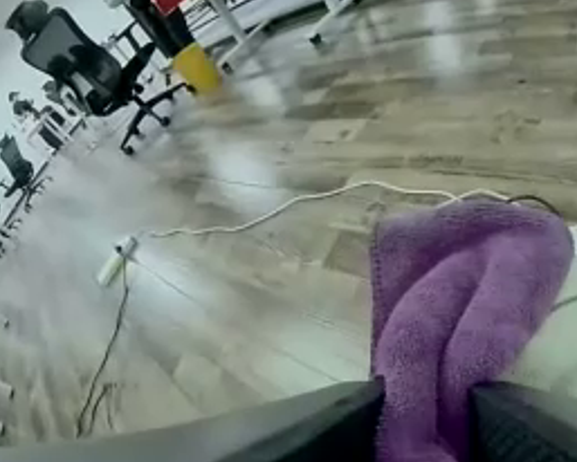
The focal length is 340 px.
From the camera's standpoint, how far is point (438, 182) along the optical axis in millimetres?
688

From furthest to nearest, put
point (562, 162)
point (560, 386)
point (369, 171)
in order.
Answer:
1. point (369, 171)
2. point (562, 162)
3. point (560, 386)

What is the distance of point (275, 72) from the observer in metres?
1.74

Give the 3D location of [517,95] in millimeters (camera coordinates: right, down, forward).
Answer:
(544, -350, 676)

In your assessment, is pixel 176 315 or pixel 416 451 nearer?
pixel 416 451

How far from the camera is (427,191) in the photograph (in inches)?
27.29

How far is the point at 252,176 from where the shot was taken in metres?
1.20

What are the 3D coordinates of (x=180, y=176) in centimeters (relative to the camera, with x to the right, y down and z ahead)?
(-49.0, -23.9, 161.9)

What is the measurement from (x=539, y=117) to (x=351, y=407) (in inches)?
31.49

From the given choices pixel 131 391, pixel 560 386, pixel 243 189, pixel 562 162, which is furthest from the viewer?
pixel 243 189

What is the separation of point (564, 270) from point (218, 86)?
2343mm

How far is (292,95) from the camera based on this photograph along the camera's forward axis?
1.42 meters

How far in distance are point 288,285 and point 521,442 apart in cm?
74.9

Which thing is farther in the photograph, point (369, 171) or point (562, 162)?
point (369, 171)

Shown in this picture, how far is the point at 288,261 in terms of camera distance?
85.2 cm

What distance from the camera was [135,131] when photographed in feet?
9.11

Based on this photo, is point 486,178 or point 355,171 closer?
point 486,178

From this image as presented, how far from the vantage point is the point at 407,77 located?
3.304 ft

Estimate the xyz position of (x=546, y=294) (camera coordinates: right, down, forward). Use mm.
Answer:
(84, 24, 91)

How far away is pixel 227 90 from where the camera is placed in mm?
2008

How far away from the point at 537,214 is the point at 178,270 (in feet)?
3.80

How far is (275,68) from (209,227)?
3.404 ft

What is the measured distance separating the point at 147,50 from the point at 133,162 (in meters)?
0.77
